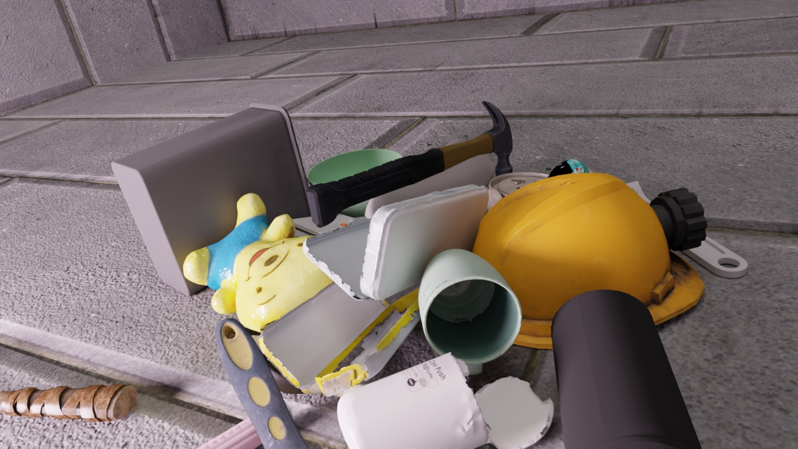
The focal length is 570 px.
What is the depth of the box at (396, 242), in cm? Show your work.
Edge pixels: (314, 264), (487, 188)
Physical size ≈ 20.2 cm
Size in the image = sqrt((487 - 314)^2 + (264 - 188)^2) = 189 px
Distance from the camera = focal length * physical size / size in the image = 570 * 20.2 / 189 = 60.9 cm
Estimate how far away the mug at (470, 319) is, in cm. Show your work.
Edge pixels: (425, 269), (507, 350)
Physical size ≈ 10.7 cm
Size in the image = sqrt((507 - 425)^2 + (350 - 269)^2) = 115 px
Distance from the camera = focal length * physical size / size in the image = 570 * 10.7 / 115 = 53.0 cm
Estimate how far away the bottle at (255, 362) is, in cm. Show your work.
Edge pixels: (215, 332), (348, 398)
Physical size ≈ 14.1 cm
Size in the image = sqrt((348 - 215)^2 + (398 - 332)^2) = 148 px
Distance from the camera = focal length * physical size / size in the image = 570 * 14.1 / 148 = 54.3 cm
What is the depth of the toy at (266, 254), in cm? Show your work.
Edge pixels: (239, 198), (322, 289)
Physical size ≈ 14.8 cm
Size in the image = sqrt((322 - 239)^2 + (289 - 198)^2) = 123 px
Distance from the camera = focal length * physical size / size in the image = 570 * 14.8 / 123 = 68.6 cm
